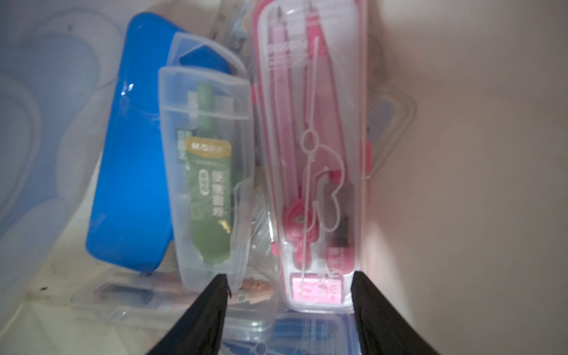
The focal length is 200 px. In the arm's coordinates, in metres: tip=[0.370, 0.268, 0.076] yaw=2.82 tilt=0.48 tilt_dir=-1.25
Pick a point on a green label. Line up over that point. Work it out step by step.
Green label: pixel (208, 153)
Where the gripper would land: (297, 264)
Offset right in the image ≈ -0.044 m
Offset up in the image ≈ 0.059 m
Image right, in the arm's axes = (cos(yaw), sin(yaw)) = (cos(2.82), sin(2.82)) = (-0.949, 0.316)
Image up, in the arm's axes = (-sin(yaw), cos(yaw)) = (-0.316, -0.949)
Move = offset right * image right + offset up * image up = -0.044 * (-0.949, 0.316) + 0.059 * (-0.316, -0.949) = (0.023, -0.070) m
Target = tip + move = (0.370, 0.268) + (0.023, -0.070) = (0.393, 0.198) m
Length of the move = sqrt(0.023^2 + (-0.070)^2) = 0.074 m
Already lined up (within 0.02 m)? 0.074 >= 0.02, so no
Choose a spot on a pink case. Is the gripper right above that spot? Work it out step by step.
Pink case: pixel (308, 36)
Where the gripper would land: (297, 264)
Offset right in the image ≈ 0.007 m
Offset up in the image ≈ 0.112 m
Image right, in the arm's axes = (cos(yaw), sin(yaw)) = (cos(2.82), sin(2.82)) = (-0.949, 0.316)
Image up, in the arm's axes = (-sin(yaw), cos(yaw)) = (-0.316, -0.949)
Move = offset right * image right + offset up * image up = 0.007 * (-0.949, 0.316) + 0.112 * (-0.316, -0.949) = (-0.042, -0.104) m
Target = tip + move = (0.370, 0.268) + (-0.042, -0.104) = (0.328, 0.164) m
Length of the move = sqrt((-0.042)^2 + (-0.104)^2) = 0.112 m
Lined up (within 0.02 m)? 0.112 >= 0.02, so no
